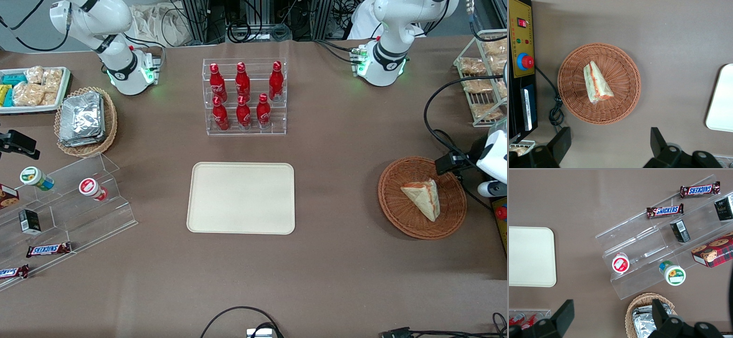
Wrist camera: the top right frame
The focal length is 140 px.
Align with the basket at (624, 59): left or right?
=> right
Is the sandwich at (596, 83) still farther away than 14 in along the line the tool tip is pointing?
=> No.
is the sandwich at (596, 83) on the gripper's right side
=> No.
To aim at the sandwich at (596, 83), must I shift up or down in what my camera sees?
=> up
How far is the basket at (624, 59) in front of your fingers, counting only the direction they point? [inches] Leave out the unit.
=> 12.0
